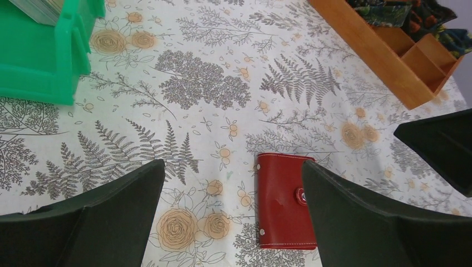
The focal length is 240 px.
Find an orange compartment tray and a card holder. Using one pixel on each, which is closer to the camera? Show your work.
Orange compartment tray: pixel (384, 47), depth ≈ 42.3 cm
Card holder: pixel (281, 201), depth ≈ 26.6 cm
Compare the depths: 26.6 < 42.3
Closer: card holder
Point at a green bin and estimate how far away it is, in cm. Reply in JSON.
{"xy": [44, 62], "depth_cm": 25.4}
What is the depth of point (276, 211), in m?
0.260
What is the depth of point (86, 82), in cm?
26.2
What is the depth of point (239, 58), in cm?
35.5
